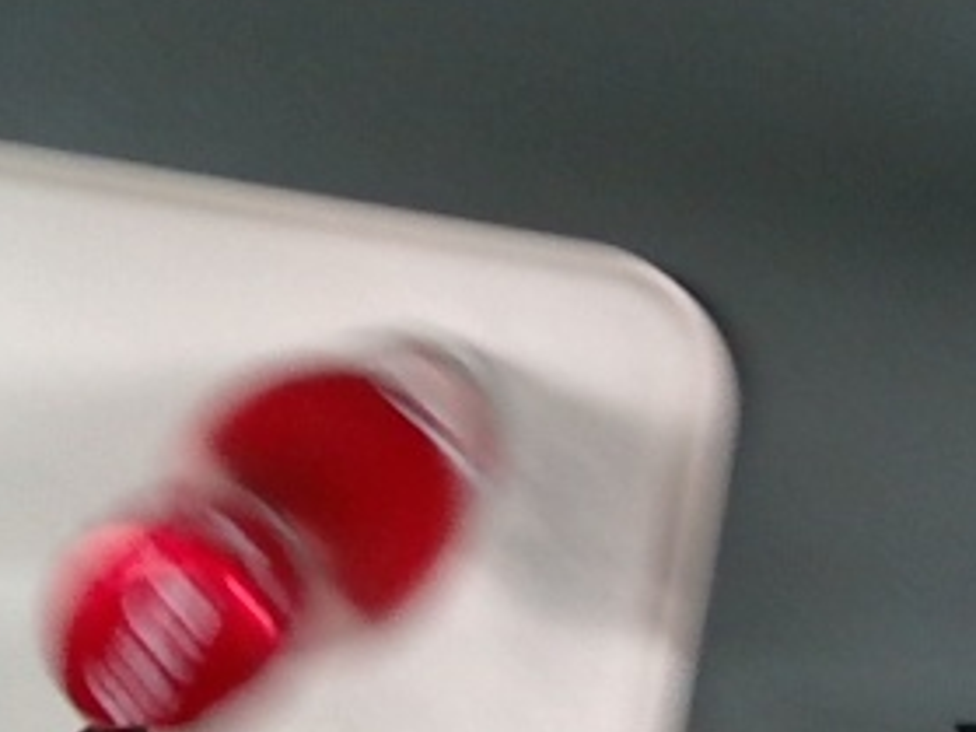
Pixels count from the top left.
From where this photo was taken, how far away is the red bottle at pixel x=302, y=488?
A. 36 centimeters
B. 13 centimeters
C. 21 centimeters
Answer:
C
